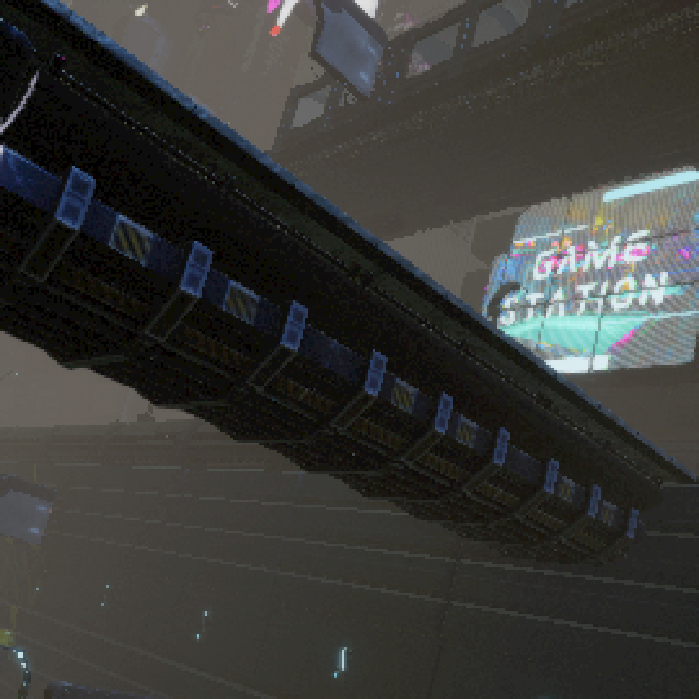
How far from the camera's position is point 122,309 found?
859 centimetres

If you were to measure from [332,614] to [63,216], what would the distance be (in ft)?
46.4

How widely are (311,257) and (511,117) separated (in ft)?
56.5

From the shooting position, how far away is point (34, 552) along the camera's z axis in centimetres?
3322

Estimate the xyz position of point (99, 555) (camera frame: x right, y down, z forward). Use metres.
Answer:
(-8.85, 7.41, 28.83)

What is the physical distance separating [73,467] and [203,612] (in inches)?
485

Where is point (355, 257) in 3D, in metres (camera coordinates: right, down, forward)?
(0.09, -1.02, 10.21)

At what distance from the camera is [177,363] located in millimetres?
9360

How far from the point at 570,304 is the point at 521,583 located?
18.1m

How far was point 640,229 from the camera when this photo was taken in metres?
31.4

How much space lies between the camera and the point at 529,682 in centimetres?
1514

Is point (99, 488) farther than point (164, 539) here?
Yes

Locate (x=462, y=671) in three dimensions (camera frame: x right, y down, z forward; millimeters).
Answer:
(2349, 6729, 16317)

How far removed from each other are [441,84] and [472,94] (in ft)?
3.48

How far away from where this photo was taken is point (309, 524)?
2145cm

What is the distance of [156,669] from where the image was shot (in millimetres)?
23628

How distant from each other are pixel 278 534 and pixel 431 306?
13307 millimetres

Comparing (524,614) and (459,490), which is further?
(524,614)

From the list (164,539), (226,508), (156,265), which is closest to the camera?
(156,265)

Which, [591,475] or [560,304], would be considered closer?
[591,475]

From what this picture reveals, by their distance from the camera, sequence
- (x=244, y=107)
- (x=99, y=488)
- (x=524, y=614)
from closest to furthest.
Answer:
(x=524, y=614), (x=99, y=488), (x=244, y=107)

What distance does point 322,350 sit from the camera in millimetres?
9861

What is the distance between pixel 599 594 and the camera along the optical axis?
14.7 metres
